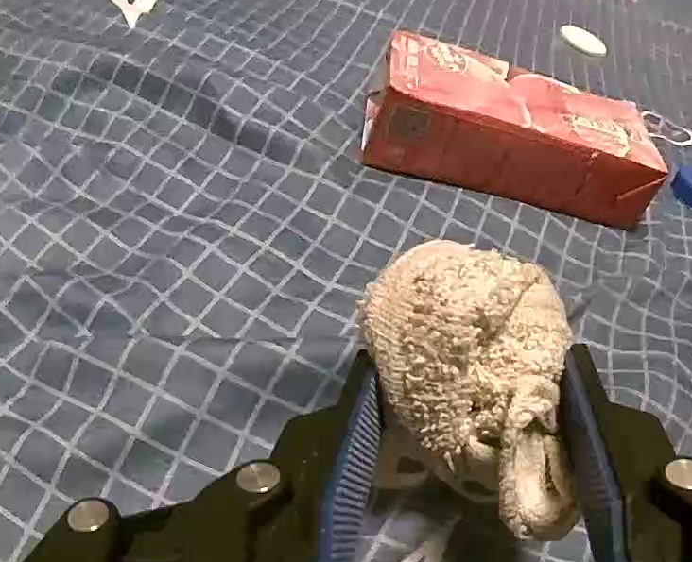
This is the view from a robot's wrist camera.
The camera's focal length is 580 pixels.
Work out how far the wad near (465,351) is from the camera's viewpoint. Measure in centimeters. I'd say 11.5 cm.
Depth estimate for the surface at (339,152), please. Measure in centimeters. It's roughly 23.6 cm from the lens.
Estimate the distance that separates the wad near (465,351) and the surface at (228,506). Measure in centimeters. roughly 5.9 cm
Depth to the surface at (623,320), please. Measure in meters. Close to 0.207 m.
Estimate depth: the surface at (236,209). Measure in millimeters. The depth is 209 mm.
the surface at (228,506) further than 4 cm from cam yes
